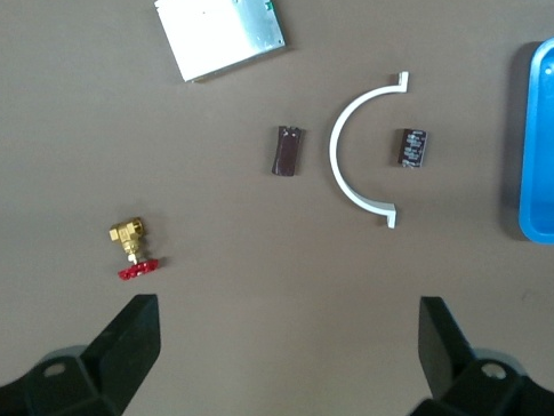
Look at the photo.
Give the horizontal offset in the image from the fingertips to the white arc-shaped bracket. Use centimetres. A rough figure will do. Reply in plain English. Centering the tool tip on the white arc-shaped bracket calls for a sideways translation of 10 cm to the right.
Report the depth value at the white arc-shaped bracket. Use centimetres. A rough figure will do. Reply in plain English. The picture puts the white arc-shaped bracket at a depth of 57 cm.
